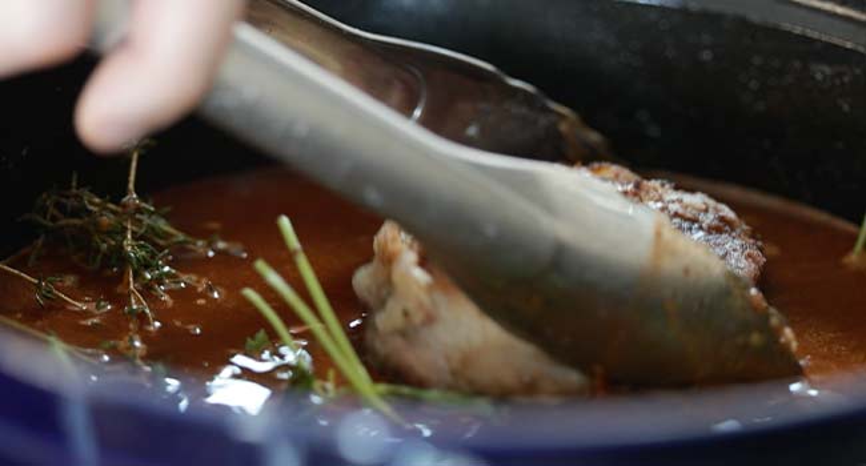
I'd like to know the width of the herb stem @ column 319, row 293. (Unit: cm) 0.3 cm
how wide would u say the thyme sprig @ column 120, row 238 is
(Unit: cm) 3.6 cm
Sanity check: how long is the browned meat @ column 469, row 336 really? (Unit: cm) 9.0 cm
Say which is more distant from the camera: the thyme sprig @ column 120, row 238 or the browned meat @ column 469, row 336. the thyme sprig
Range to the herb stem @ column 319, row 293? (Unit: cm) 41.5 cm
